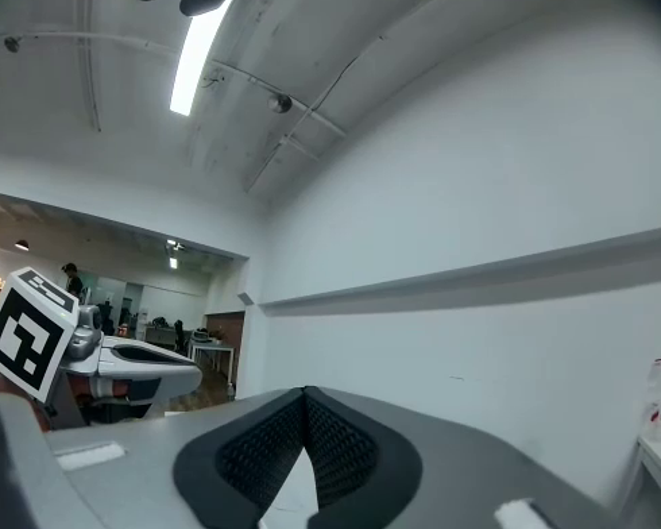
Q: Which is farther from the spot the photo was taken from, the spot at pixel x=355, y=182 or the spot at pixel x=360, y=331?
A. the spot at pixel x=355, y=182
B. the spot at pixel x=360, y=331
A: A. the spot at pixel x=355, y=182
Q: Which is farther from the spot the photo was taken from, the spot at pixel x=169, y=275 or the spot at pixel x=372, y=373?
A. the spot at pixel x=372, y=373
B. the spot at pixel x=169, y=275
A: B. the spot at pixel x=169, y=275
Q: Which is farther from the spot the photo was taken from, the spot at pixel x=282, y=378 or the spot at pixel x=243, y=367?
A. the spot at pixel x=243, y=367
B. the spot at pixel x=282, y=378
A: A. the spot at pixel x=243, y=367
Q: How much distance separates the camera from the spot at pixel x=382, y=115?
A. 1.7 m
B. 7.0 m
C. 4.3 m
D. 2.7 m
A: A. 1.7 m
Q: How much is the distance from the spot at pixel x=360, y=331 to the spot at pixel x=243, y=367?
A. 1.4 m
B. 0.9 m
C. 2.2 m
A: C. 2.2 m
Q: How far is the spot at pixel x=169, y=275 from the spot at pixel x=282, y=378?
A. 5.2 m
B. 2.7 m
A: A. 5.2 m
